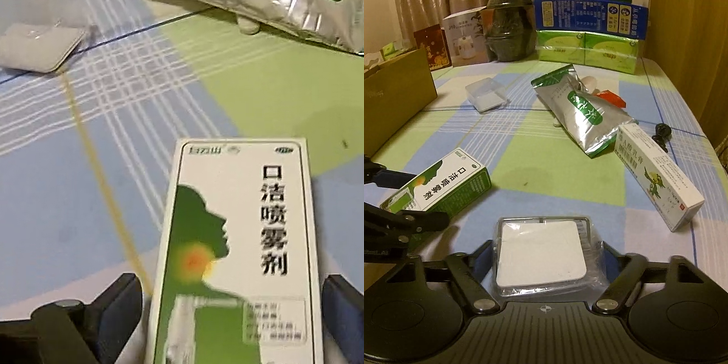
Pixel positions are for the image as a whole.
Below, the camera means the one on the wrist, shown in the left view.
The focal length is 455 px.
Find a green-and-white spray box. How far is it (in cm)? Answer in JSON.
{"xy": [239, 272], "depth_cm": 14.5}
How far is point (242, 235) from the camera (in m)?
0.153
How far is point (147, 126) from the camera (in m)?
0.242
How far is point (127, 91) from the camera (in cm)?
26.2
